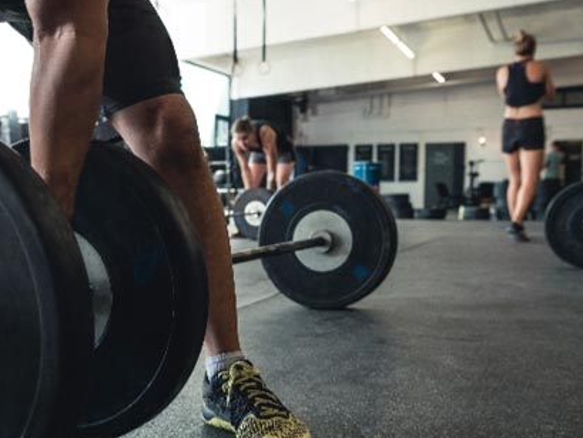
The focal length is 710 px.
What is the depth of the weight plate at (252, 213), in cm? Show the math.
Edge pixels: (260, 187), (242, 237)
Actual span ≈ 32.5 cm
Span in the image = √((260 − 242)² + (237 − 187)²) = 53 px
Depth = focal length × actual span / span in the image = 710 × 32.5 / 53 = 435.4 cm
